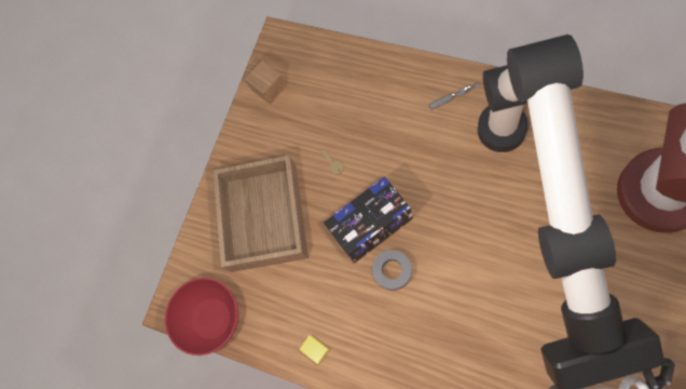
How far from the bin at (x=259, y=214) is the box at (x=369, y=219) in inches? Tell me briefly. Straight line: 8 inches.
Compute the depth of the box at (x=369, y=219) in camera coordinates. Use inches. Tell me briefly. It's 38 inches away.
Camera-to-bowl at (x=201, y=317) range in inches? Tell me briefly. 40 inches.
Does the gap between the lens and the spot at pixel (x=222, y=306) exceed 20 inches? (yes/no) yes
